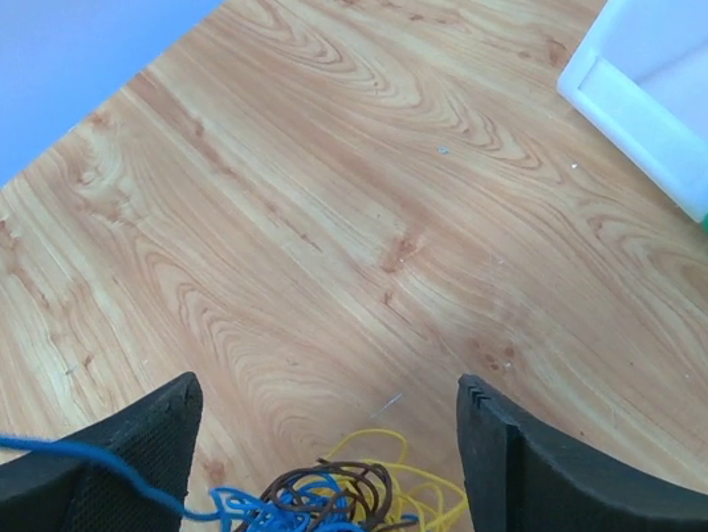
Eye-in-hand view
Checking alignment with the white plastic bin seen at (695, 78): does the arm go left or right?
Right.
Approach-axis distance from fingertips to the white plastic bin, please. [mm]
255 millimeters.
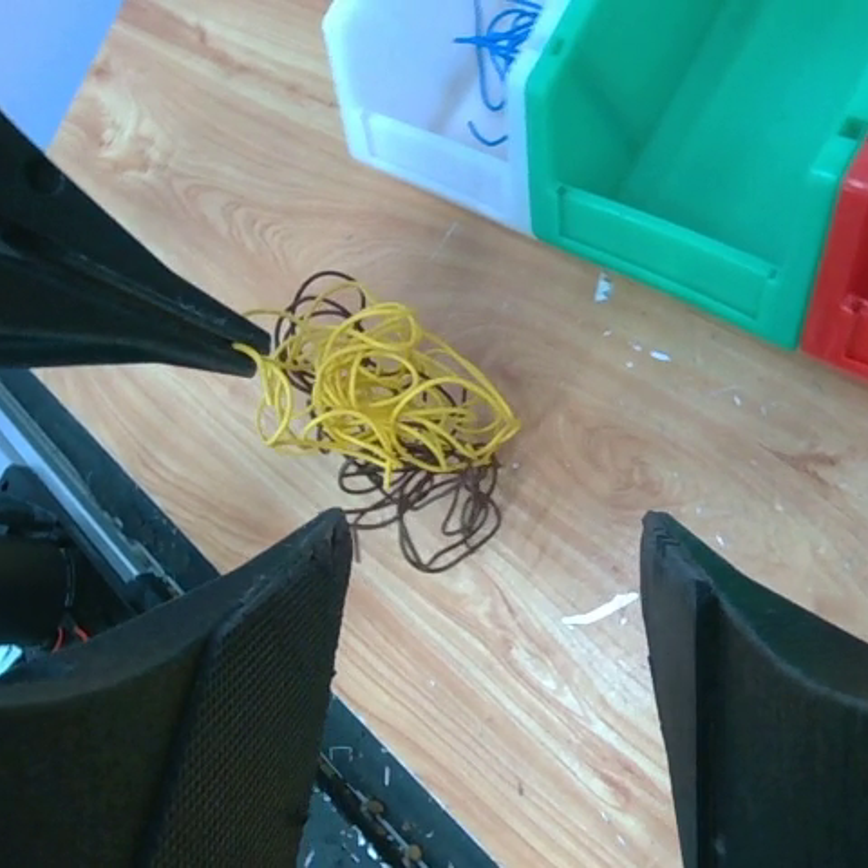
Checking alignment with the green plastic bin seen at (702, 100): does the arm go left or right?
Right.
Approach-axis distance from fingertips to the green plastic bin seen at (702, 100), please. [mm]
242 millimeters.
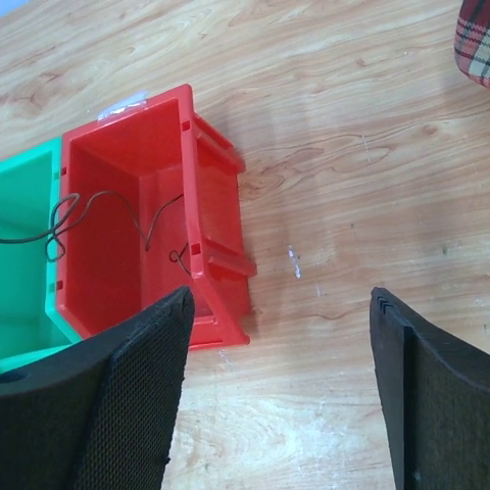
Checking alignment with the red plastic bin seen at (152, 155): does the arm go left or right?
Left.
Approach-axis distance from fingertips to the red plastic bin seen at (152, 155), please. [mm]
214 millimeters.
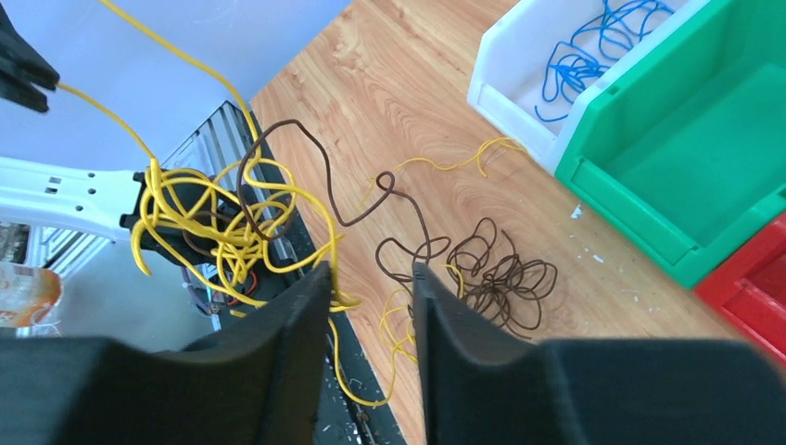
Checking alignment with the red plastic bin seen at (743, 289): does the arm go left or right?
Right.
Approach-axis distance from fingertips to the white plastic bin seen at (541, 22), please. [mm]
279 millimeters.
